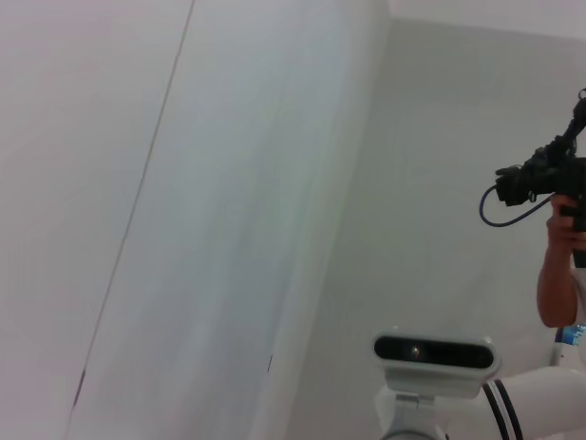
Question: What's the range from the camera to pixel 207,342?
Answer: 104.3 centimetres

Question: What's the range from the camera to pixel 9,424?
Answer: 60.1 centimetres

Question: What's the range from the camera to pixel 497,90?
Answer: 187.5 centimetres

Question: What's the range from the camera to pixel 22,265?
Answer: 56.8 centimetres

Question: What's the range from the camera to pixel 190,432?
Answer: 105.9 centimetres

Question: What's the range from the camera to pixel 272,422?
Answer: 158.2 centimetres

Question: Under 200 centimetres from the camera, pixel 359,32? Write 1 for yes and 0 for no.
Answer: 1

